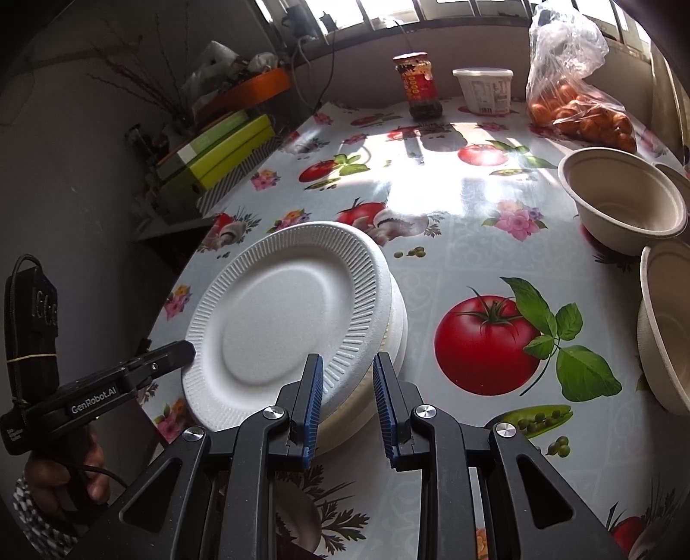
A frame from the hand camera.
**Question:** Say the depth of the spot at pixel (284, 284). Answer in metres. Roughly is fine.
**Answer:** roughly 0.20m

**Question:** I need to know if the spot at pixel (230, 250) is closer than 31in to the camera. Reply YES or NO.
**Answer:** YES

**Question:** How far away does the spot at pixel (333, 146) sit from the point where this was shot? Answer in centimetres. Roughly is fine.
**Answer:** roughly 45cm

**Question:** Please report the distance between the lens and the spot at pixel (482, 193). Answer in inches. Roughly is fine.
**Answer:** roughly 9in

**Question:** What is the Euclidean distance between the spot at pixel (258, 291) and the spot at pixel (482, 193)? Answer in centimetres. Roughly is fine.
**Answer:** roughly 23cm

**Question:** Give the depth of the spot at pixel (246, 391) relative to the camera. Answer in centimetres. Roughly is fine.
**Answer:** roughly 16cm

